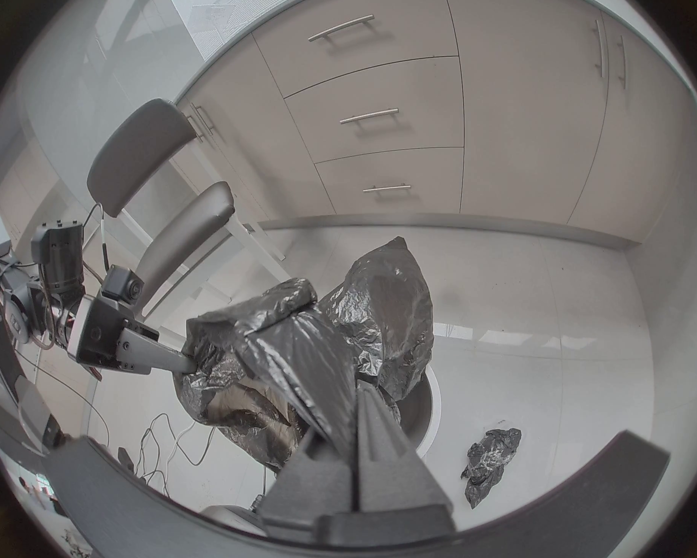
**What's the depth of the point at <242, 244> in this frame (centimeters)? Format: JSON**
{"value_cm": 37.9}

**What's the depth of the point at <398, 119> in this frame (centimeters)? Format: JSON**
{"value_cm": 39.6}

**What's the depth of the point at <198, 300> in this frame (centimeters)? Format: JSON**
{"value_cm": 94.3}

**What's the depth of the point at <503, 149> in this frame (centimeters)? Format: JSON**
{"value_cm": 35.2}

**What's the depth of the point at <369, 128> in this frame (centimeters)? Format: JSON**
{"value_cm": 43.9}

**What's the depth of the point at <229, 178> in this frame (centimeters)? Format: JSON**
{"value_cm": 73.0}

